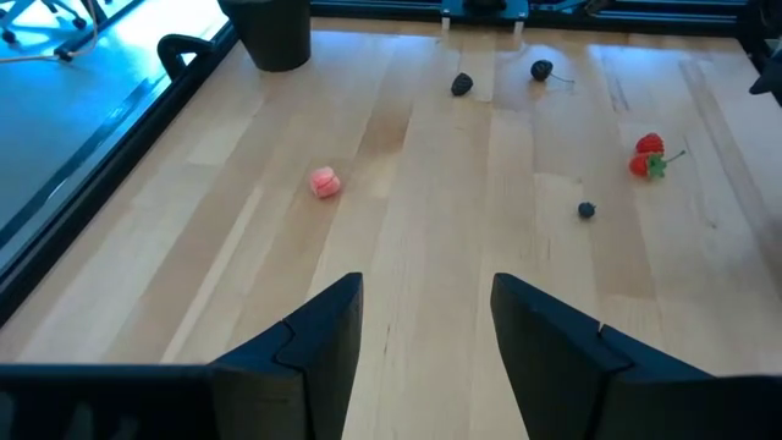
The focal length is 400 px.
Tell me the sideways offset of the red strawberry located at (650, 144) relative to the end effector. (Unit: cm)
It's 25.0 cm right.

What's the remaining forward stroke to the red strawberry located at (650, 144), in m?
0.308 m forward.

